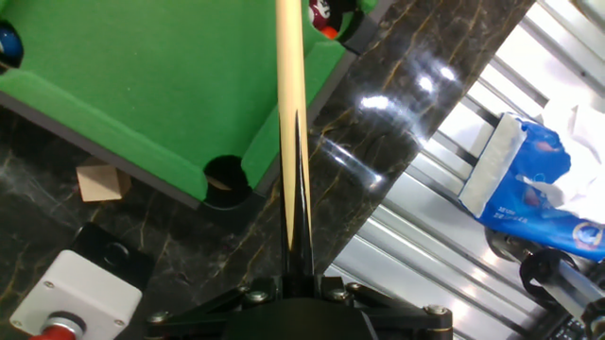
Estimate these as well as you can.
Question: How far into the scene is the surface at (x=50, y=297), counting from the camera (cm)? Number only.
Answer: 31.4

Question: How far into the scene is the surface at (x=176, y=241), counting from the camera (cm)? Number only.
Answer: 39.3

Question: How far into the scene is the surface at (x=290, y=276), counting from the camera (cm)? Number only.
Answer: 15.8

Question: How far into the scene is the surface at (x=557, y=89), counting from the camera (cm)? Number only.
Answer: 38.6

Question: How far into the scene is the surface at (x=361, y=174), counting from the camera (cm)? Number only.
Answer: 39.1

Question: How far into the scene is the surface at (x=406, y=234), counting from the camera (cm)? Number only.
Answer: 42.0

